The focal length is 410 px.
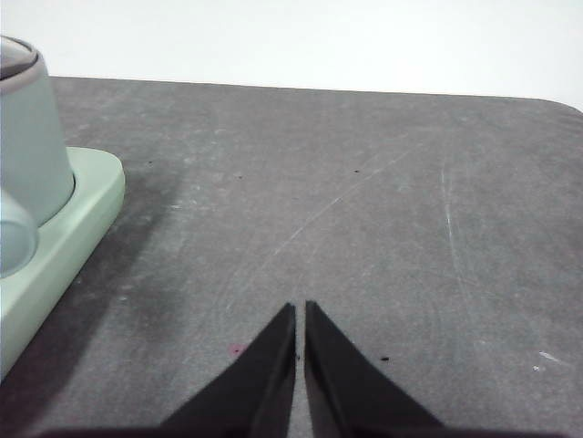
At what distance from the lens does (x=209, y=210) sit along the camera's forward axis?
14.74 inches

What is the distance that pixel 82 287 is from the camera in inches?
11.28

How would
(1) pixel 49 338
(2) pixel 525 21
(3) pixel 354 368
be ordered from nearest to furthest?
1. (3) pixel 354 368
2. (1) pixel 49 338
3. (2) pixel 525 21

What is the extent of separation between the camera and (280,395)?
0.294ft

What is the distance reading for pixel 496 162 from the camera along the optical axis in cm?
48.2

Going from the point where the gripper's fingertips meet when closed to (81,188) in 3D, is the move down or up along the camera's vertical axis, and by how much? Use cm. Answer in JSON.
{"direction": "up", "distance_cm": 5.0}

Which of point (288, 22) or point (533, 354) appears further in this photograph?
point (288, 22)

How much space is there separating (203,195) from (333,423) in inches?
13.17

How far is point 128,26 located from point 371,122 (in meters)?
0.41

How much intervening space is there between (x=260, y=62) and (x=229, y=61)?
51 millimetres

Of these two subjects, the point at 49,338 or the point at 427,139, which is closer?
the point at 49,338

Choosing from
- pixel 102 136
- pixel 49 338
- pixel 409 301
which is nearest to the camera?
pixel 49 338

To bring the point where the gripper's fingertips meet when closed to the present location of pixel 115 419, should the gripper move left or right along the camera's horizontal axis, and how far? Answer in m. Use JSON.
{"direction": "left", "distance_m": 0.095}

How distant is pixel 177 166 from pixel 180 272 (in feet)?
0.56

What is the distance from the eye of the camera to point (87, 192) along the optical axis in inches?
11.27

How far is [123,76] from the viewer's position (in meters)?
0.68

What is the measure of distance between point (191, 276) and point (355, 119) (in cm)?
36.9

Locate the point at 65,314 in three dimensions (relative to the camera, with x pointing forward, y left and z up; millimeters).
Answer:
(266, 151, -62)

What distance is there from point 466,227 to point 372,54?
1.284ft

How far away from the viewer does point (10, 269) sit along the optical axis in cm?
16.0

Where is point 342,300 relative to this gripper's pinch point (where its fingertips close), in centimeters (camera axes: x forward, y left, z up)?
(16.5, -3.0, -2.9)

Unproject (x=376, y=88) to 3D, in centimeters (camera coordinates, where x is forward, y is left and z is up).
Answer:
(68.2, -12.9, 21.3)

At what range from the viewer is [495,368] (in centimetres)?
24.8

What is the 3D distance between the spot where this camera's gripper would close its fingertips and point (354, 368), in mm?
41

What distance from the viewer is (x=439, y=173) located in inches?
17.86

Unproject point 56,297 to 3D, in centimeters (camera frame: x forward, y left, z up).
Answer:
(24.3, 14.3, -4.7)
